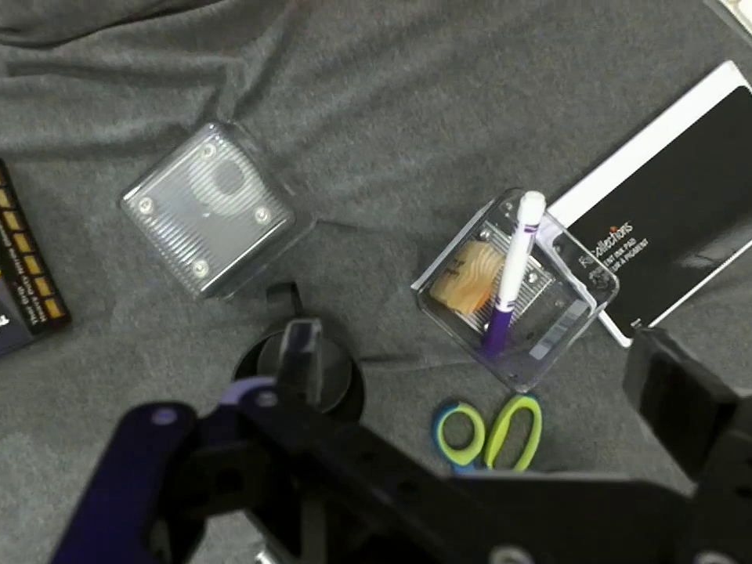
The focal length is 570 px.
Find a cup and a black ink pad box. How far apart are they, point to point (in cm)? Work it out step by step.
Cup: at (351, 396), depth ≈ 41.6 cm
Black ink pad box: at (692, 212), depth ≈ 44.5 cm
Offset across the image ≈ 29.7 cm
Depth offset = 44.5 - 41.6 = 2.9 cm
Distance = √(offset across the image² + depth offset²) = √(29.7² + 2.9²) = 29.8 cm
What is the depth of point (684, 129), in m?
0.443
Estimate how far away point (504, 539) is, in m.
0.072
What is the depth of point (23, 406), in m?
0.448
